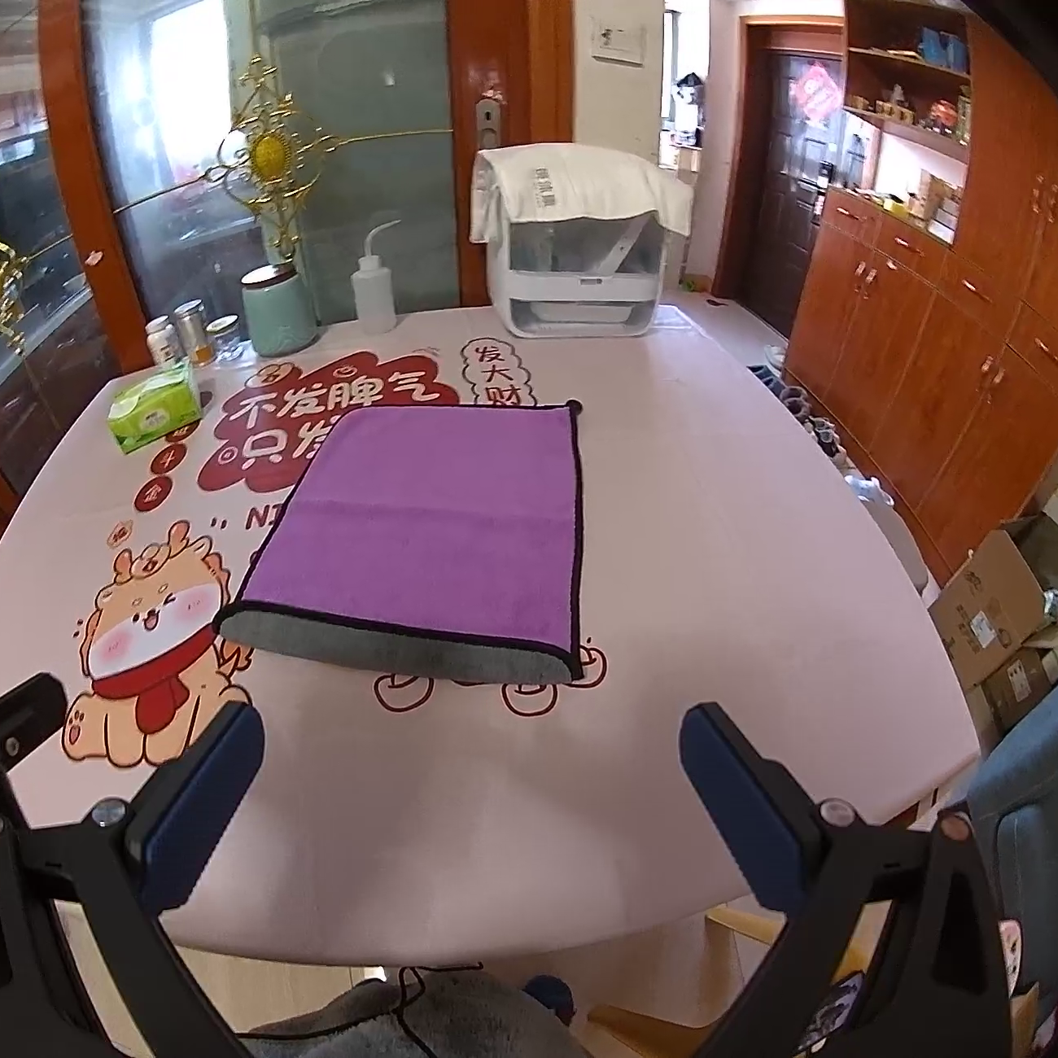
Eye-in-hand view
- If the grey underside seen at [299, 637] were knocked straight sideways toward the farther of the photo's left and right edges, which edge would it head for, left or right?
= right
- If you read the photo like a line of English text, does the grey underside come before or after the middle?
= before
